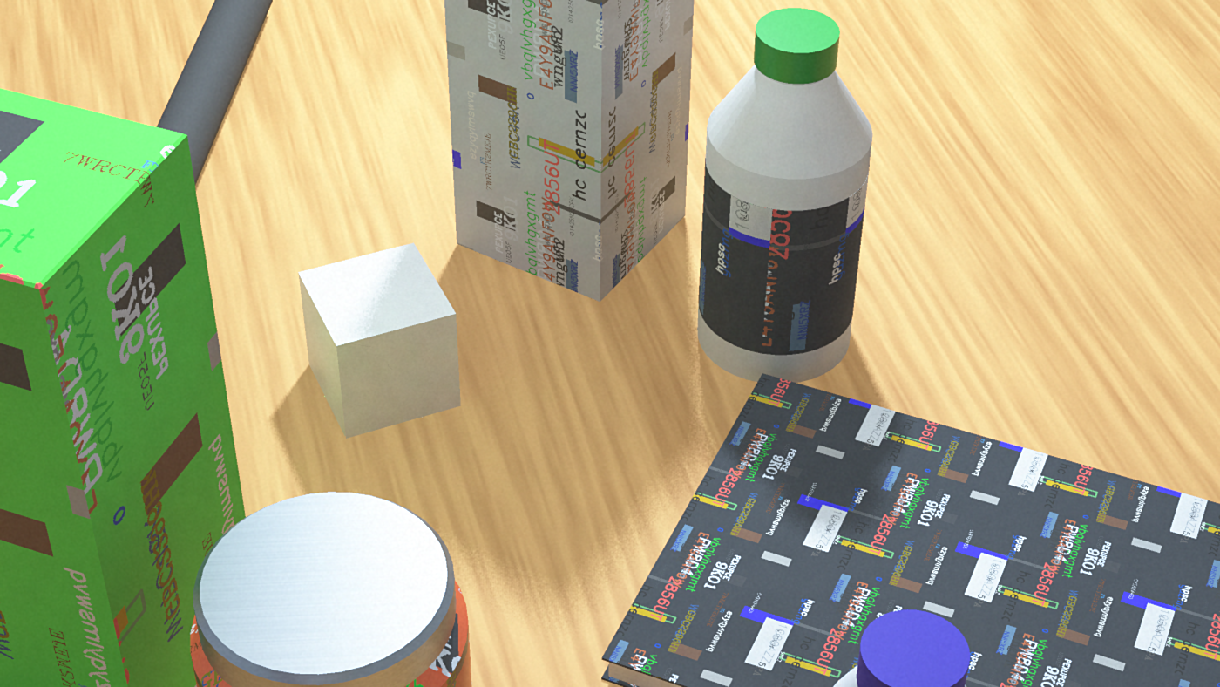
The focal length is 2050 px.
the bottle at pixel [783, 207] depth: 74 cm
Euclidean the cube at pixel [381, 339]–the bottle at pixel [783, 207]: 15 cm
point [1054, 96] depth: 95 cm
Euclidean distance point [836, 459] to point [213, 604]: 27 cm
point [223, 349] camera depth: 81 cm
the cube at pixel [381, 339] depth (from camera): 75 cm
